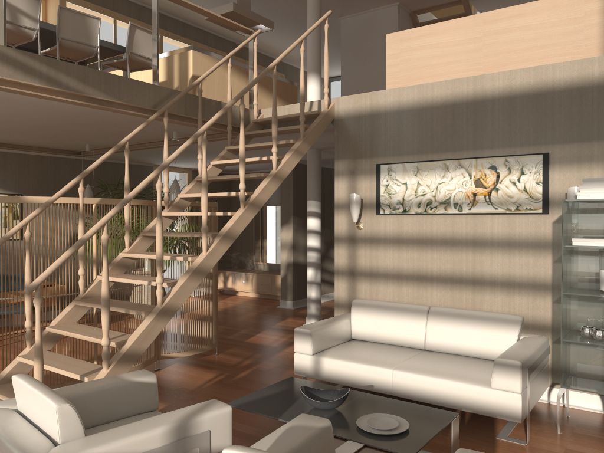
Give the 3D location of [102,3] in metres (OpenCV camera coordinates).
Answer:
(-3.15, -3.52, 8.24)

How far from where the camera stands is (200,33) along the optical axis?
996 cm

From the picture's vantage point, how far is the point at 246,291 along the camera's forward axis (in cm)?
972

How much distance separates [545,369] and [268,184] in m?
2.59

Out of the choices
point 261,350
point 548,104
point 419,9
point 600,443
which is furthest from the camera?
point 419,9

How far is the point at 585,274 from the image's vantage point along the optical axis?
3789 mm

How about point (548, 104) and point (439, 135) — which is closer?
point (548, 104)

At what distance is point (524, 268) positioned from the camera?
4295 mm

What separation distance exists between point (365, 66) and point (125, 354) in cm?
728

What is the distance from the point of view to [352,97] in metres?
5.21

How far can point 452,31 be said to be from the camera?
15.8 ft

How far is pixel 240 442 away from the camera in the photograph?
343cm

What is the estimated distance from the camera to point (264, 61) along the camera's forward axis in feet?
37.8

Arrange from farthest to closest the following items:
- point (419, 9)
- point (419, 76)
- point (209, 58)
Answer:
1. point (419, 9)
2. point (209, 58)
3. point (419, 76)

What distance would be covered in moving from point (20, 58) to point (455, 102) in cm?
349

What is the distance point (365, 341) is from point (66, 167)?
550 cm

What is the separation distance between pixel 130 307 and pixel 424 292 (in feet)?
8.49

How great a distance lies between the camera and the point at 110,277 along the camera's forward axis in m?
4.07

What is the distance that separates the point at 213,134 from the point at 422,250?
9.54 feet

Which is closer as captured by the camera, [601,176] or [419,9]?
[601,176]

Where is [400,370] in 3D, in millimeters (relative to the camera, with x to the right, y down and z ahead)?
(710, 1036, 3759)

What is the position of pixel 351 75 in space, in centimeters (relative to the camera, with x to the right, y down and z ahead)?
(89, -271, 937)

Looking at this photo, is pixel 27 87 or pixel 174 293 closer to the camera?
pixel 174 293
